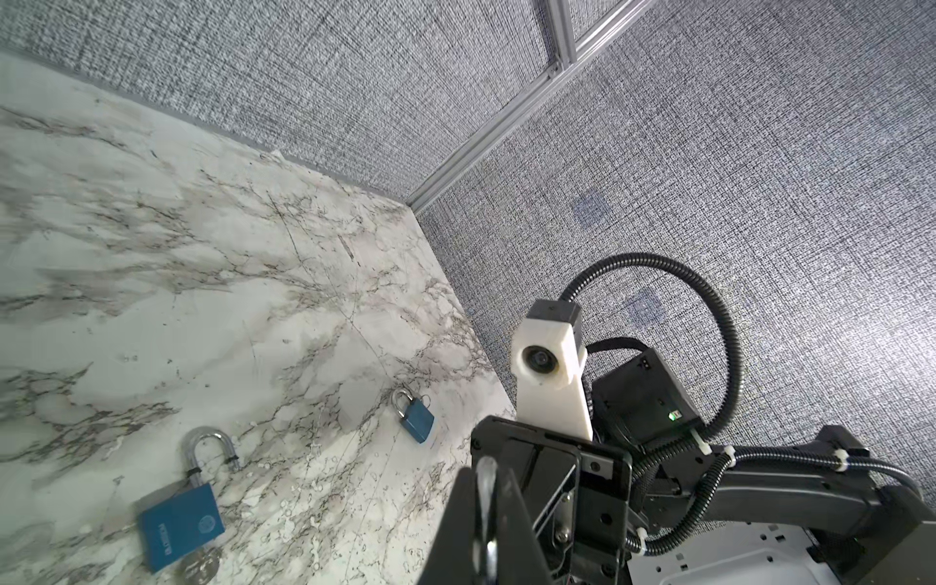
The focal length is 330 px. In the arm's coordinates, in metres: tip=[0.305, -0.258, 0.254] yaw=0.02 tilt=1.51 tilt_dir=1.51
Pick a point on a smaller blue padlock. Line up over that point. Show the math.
Smaller blue padlock: pixel (417, 419)
Going straight down, the gripper lands at: (479, 489)
Offset right in the image ≈ 0.157 m (as if seen from straight overhead; perspective puts the point's pixel left of the landing spot)
Offset up in the image ≈ 0.237 m
Image right, in the arm's axes = (cos(yaw), sin(yaw)) = (cos(0.02), sin(0.02)) = (1.000, 0.020)
Image up, in the arm's axes = (-sin(yaw), cos(yaw)) = (-0.020, 1.000)
Move = offset right × image right + offset up × image up = 0.157 × (1.000, 0.020) + 0.237 × (-0.020, 1.000) = (0.152, 0.240) m
New position = tip + move = (0.305, -0.258) + (0.152, 0.240) = (0.457, -0.018) m
Length of the move = √(0.152² + 0.240²) = 0.284 m
Lined up before moving (within 0.02 m)? 0.284 ≥ 0.02, so no
